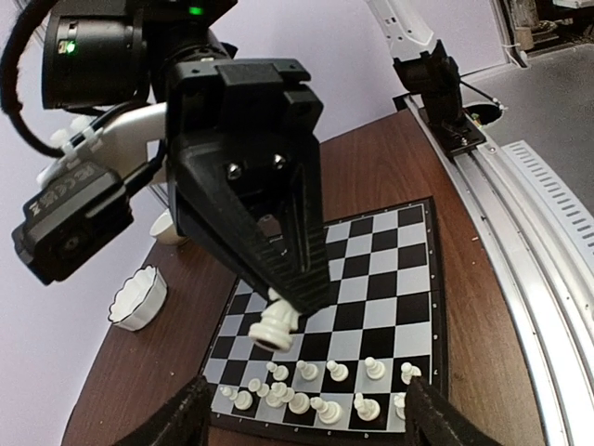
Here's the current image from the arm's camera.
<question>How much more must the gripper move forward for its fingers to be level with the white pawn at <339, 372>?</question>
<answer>approx. 4.4 inches</answer>
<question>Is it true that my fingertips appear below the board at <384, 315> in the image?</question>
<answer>yes</answer>
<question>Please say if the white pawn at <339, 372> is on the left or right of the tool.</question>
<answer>right</answer>
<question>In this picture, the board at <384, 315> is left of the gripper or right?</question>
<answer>right</answer>
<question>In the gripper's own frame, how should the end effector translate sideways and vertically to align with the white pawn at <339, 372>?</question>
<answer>1.0 inches right / 4.8 inches down</answer>
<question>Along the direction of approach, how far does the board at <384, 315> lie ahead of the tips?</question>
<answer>approx. 6.2 inches</answer>
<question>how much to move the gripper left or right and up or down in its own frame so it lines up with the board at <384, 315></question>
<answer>2.8 inches right / 3.8 inches down</answer>
